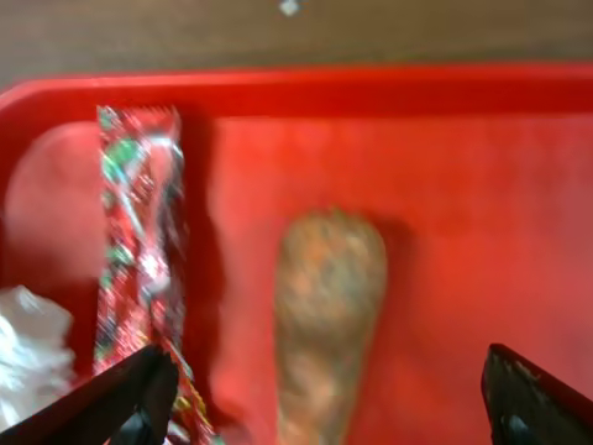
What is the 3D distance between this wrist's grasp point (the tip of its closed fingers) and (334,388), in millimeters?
39

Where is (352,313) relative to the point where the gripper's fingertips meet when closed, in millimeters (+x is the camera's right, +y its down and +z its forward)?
(11, -6, 29)

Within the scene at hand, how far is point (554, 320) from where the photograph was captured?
0.462 ft

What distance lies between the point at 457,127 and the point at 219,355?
0.127 m

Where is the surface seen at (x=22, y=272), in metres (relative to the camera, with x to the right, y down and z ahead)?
(-0.111, 0.020, 0.172)

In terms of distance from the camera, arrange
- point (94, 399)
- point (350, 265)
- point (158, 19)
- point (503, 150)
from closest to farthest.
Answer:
1. point (94, 399)
2. point (350, 265)
3. point (503, 150)
4. point (158, 19)

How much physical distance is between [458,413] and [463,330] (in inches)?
1.23

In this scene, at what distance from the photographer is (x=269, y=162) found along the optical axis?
0.158m

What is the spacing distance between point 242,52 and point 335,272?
99mm

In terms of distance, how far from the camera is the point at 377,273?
127mm

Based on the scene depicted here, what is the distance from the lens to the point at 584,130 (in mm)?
141

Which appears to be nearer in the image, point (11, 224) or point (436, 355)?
point (436, 355)

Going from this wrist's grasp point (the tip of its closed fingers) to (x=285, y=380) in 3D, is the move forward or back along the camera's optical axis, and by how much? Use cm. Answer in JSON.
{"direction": "forward", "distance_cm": 3.5}

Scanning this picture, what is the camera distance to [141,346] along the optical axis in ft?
0.478

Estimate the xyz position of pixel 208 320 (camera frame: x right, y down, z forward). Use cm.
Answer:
(-3.4, 3.8, 16.0)

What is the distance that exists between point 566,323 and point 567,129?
2.86 inches

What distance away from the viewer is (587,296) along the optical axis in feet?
0.457

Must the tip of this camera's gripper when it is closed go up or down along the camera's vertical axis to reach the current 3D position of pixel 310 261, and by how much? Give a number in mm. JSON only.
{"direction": "up", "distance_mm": 22}

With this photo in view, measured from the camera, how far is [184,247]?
152 millimetres

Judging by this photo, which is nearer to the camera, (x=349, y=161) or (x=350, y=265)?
(x=350, y=265)

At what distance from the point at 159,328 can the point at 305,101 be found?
0.319 ft

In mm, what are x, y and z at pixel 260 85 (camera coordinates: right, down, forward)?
(-13, -49, 146)

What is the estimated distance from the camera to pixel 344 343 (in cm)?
12.5

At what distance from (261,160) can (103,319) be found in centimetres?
8.4

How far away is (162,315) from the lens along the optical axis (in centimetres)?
14.6

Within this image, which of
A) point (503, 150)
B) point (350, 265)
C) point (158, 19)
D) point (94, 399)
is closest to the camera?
point (94, 399)
